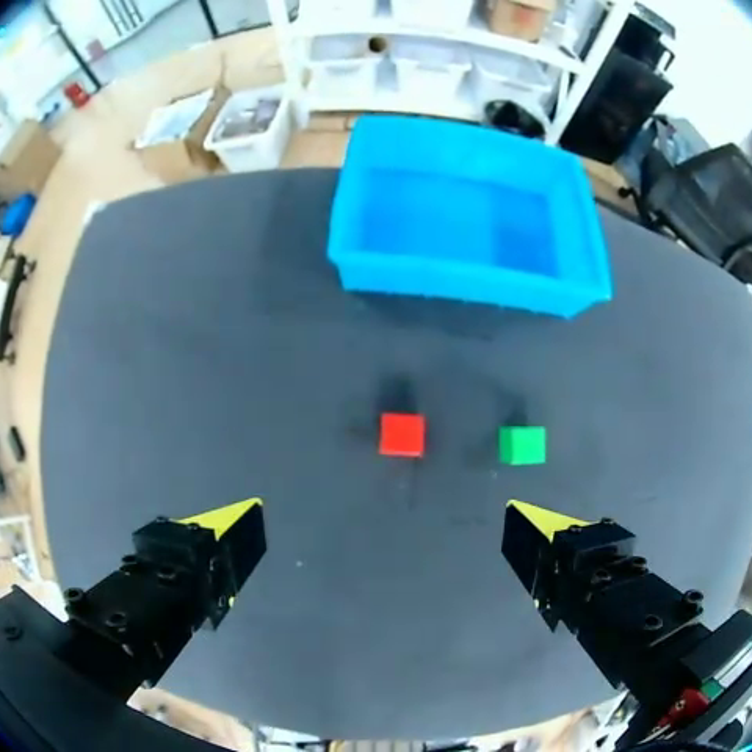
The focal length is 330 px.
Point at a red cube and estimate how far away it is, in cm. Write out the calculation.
Position in the image: (403, 431)
Opposite edges: (401, 456), (404, 414)
Size in the image = √((404 − 401)² + (456 − 414)²) = 42 px
True size ≈ 3.2 cm
Depth = focal length × true size ÷ size in the image = 330 × 3.2 ÷ 42 = 25.1 cm
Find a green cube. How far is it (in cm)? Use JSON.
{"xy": [520, 442], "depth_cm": 24.4}
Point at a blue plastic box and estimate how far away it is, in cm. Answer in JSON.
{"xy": [448, 210], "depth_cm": 29.7}
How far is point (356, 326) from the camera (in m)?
0.281
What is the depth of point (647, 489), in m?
0.268
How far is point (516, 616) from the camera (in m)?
0.250
